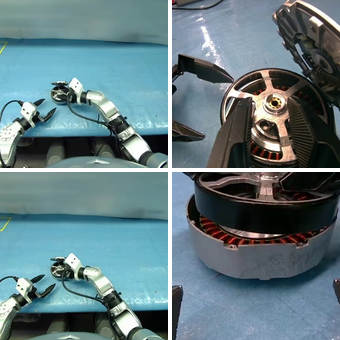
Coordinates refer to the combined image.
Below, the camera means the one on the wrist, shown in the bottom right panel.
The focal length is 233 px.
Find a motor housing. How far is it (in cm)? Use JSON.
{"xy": [259, 258], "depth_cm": 12.0}
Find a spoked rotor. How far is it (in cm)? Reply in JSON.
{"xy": [265, 205], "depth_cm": 10.4}
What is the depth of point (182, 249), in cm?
16.5
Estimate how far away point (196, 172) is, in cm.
14.6
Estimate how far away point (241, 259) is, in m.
0.121
